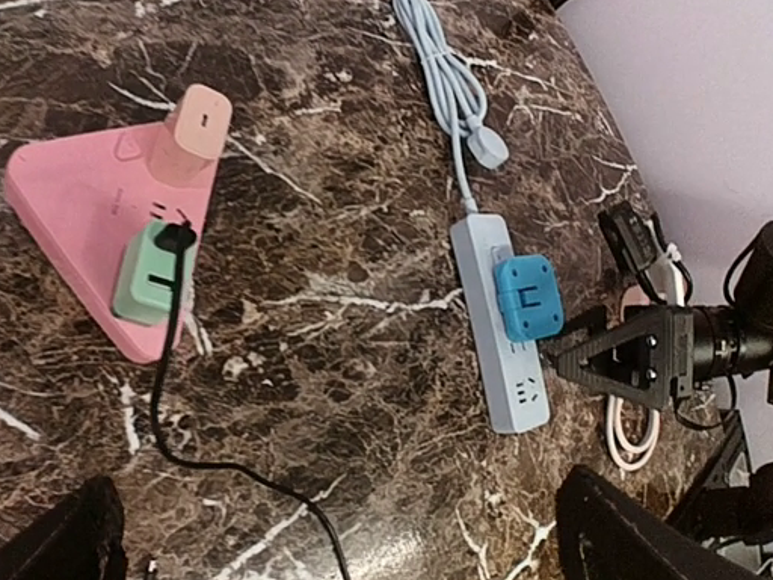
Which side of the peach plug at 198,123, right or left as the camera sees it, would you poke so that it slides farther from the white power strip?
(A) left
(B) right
B
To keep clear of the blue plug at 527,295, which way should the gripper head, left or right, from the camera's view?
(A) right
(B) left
B
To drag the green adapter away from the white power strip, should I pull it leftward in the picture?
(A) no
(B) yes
B
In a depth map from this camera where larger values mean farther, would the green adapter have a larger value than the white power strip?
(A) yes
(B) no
B
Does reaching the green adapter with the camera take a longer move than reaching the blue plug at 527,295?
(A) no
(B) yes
A
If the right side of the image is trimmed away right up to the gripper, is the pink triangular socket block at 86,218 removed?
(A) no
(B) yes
A
